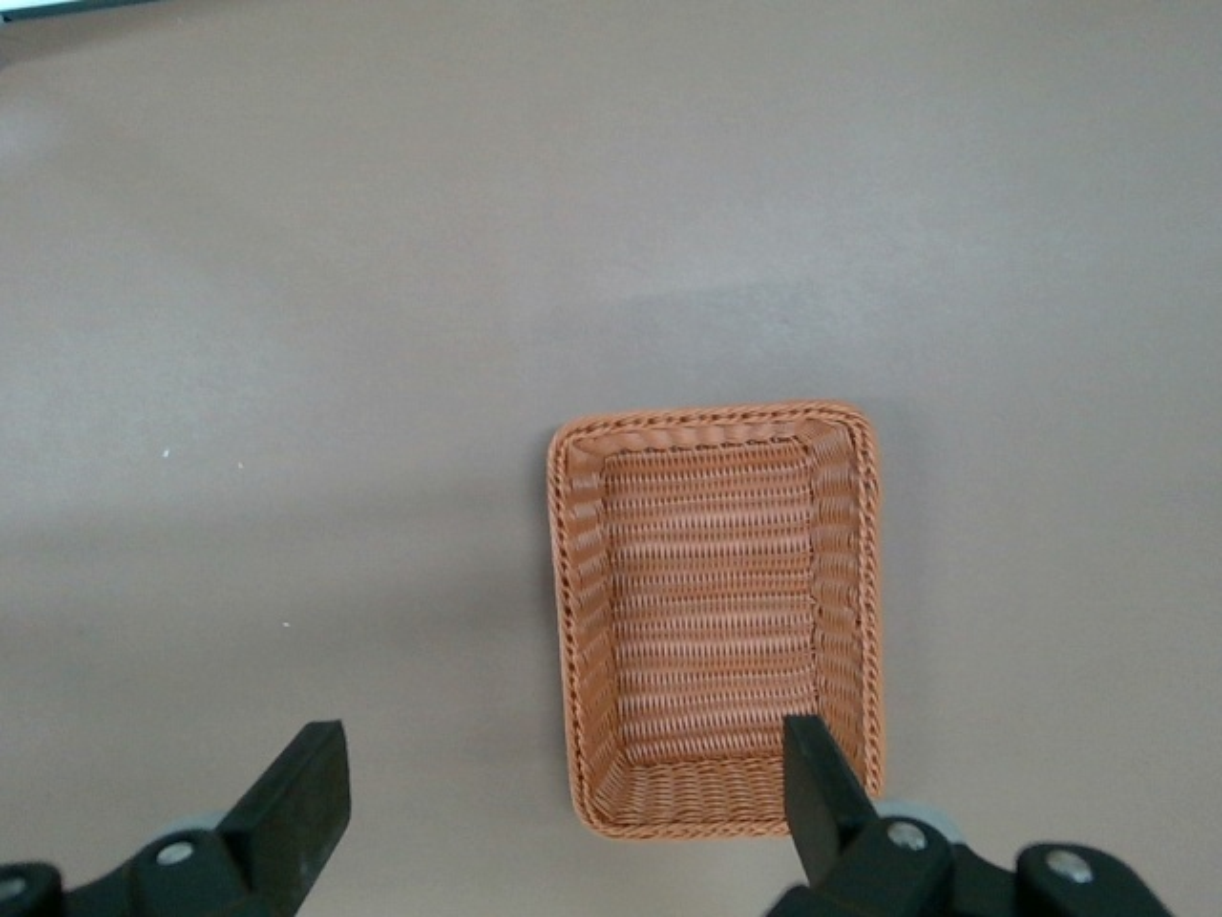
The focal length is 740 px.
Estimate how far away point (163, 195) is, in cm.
61.6
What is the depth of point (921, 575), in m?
0.61
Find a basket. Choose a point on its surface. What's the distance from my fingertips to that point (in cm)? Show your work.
Where the fingertips would meet: at (567, 730), depth: about 16.4 cm
Basket: at (715, 530), depth: about 61.4 cm
Forward = object depth - fingertip depth = 61.4 - 16.4 = 45.0 cm
Right of the fingertips: about 9.3 cm
Down from the fingertips: about -0.3 cm
Total distance = sqrt(forward^2 + right^2 + down^2) = sqrt(45.0^2 + 9.3^2 + (-0.3)^2) = 46.0 cm
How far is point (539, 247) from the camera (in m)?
0.60
